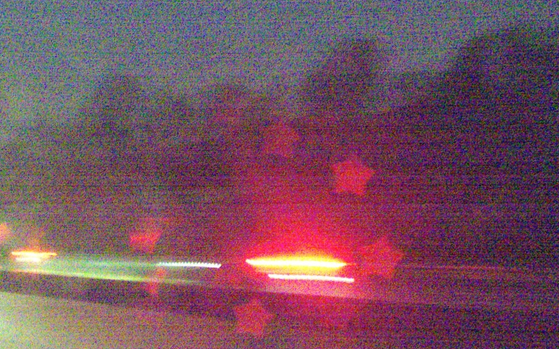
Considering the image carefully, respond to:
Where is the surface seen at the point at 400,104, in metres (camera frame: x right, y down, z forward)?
(8.65, -4.94, 43.41)

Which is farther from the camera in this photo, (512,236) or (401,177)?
(401,177)

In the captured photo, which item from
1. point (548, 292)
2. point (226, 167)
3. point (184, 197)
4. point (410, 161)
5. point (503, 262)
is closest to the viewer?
point (548, 292)

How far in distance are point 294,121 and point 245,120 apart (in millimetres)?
5256

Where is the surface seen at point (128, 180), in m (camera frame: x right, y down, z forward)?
(-12.65, 0.47, 45.00)

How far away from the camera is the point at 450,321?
482 cm

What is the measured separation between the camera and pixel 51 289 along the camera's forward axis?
25.7 feet

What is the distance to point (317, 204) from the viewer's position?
3077cm

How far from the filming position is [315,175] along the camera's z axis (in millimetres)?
36540

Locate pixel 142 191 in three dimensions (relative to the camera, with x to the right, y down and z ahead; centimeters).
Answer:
(-1159, 131, 4548)

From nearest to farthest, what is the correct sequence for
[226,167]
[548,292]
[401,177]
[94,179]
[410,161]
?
[548,292], [401,177], [410,161], [226,167], [94,179]

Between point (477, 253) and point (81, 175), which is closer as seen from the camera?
point (477, 253)

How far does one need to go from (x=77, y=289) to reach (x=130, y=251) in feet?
105

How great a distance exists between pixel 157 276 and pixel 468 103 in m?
37.4

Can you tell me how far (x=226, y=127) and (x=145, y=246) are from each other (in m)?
17.7

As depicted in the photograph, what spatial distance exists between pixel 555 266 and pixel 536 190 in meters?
3.20

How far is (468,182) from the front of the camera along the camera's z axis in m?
27.1

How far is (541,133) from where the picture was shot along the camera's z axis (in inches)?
1433

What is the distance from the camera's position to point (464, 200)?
27065mm

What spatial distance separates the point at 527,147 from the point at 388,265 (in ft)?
70.8

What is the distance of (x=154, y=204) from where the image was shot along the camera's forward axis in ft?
122

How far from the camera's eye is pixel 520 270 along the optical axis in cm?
2394

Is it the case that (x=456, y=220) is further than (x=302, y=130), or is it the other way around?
(x=302, y=130)
